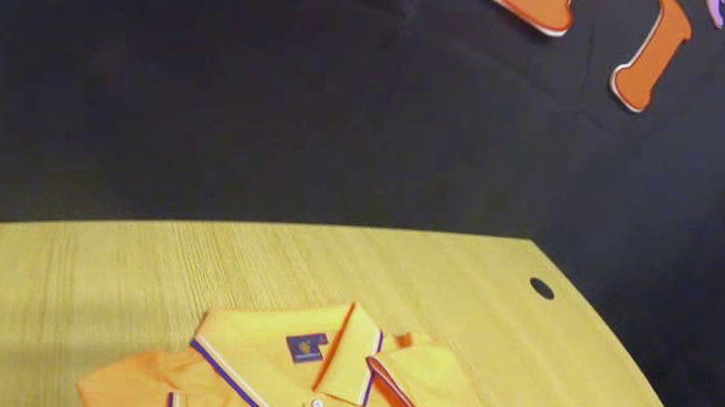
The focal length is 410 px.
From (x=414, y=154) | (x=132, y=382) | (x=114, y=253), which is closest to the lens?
(x=132, y=382)

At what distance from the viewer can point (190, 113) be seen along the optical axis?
1.184 ft

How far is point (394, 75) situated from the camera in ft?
1.448

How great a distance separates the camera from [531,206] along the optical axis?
70.7cm

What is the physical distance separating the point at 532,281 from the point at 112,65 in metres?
0.695

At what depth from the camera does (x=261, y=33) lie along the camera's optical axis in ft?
1.123

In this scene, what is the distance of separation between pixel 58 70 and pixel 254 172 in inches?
9.73

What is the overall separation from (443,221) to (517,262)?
0.177 metres

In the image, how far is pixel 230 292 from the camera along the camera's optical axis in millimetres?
361

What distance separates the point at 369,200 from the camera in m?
0.557

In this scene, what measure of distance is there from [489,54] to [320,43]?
21.7cm

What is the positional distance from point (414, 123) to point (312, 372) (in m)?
0.353

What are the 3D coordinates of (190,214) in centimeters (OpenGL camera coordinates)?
(-19.9, -1.0, -43.7)

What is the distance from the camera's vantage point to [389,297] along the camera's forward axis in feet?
1.480

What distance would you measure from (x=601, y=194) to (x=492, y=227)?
23.3 centimetres

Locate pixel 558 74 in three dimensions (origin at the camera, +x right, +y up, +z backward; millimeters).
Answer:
(291, 225, -507)

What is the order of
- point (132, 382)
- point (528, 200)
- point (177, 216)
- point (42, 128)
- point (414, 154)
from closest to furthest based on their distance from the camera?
point (132, 382), point (42, 128), point (177, 216), point (414, 154), point (528, 200)

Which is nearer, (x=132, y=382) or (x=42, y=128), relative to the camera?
(x=132, y=382)

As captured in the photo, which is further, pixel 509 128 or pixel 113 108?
pixel 509 128

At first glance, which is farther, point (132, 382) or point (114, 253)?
point (114, 253)

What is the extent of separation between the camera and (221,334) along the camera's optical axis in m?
0.297

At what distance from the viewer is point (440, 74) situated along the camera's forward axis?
460 millimetres

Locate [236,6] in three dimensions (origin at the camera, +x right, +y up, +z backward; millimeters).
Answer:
(-96, 209, -312)
